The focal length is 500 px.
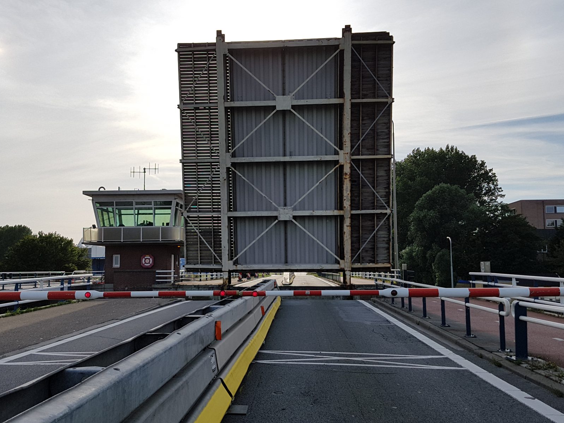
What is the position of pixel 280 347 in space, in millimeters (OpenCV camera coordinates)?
(-34, 2709, 9975)

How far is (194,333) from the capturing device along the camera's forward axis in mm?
5156

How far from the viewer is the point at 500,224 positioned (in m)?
62.7

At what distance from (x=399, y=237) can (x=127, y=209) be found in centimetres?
5293

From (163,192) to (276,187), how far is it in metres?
20.1

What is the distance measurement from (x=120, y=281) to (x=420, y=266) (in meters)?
43.3

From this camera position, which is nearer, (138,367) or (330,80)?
(138,367)

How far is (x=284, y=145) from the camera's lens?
15710 mm

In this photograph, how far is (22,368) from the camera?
796cm

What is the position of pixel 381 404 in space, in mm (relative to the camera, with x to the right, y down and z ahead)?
(1171, 2277, 5953)

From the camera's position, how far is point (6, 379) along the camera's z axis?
7192 mm

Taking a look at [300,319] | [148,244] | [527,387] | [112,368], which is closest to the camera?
[112,368]

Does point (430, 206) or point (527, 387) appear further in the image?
point (430, 206)

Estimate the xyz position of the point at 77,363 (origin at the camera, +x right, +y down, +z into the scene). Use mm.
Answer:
(-1566, 1168, 3784)

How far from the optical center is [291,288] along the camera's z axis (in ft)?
77.5

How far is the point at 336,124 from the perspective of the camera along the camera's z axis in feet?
51.1

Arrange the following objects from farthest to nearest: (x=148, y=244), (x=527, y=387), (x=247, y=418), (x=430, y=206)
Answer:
(x=430, y=206) → (x=148, y=244) → (x=527, y=387) → (x=247, y=418)

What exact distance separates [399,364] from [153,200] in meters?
28.3

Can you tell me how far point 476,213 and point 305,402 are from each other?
66.8 meters

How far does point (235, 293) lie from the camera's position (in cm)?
1040

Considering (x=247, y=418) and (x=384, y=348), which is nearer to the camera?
(x=247, y=418)

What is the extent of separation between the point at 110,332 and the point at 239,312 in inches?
221

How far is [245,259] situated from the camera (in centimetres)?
1609
